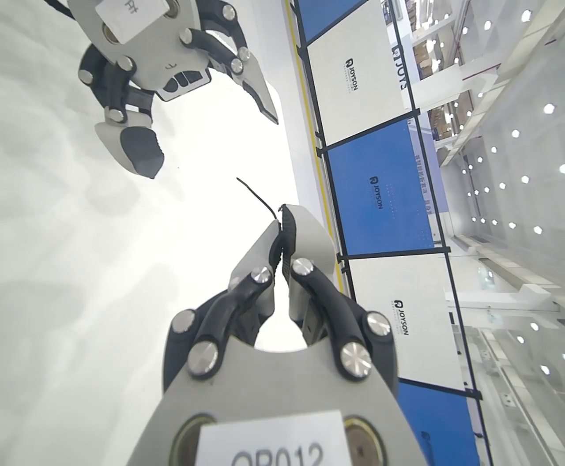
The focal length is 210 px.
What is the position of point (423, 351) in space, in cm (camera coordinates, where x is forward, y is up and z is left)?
(203.5, -132.6, -142.7)

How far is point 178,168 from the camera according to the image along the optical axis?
0.32 meters

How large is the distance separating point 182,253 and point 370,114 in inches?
100.16

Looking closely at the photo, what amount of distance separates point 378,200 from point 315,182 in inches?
28.47

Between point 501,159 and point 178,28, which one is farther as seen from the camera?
point 501,159

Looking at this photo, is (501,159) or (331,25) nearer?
(331,25)

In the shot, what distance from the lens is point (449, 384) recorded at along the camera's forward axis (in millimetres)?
1930

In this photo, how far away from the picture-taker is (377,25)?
2.10 meters

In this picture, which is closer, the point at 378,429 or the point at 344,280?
the point at 378,429

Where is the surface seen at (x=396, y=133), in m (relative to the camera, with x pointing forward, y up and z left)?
(2.100, 0.938, -1.180)

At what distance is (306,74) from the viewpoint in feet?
8.38

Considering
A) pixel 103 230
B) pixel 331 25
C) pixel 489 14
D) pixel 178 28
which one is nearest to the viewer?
pixel 178 28

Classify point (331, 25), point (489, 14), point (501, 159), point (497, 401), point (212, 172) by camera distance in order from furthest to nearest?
point (501, 159)
point (489, 14)
point (497, 401)
point (331, 25)
point (212, 172)

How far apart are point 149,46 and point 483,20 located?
7.82 metres

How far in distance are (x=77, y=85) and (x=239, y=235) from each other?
0.30 m

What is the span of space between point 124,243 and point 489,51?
752.2 centimetres

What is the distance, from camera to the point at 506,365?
172.28 inches

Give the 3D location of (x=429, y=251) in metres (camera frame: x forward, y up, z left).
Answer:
(2.007, -0.286, -1.461)

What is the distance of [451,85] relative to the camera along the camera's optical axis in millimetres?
4590

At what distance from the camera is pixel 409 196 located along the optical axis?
2078 mm

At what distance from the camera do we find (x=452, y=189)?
6261 millimetres

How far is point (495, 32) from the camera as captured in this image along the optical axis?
4357 mm

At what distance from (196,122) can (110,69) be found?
0.811 ft
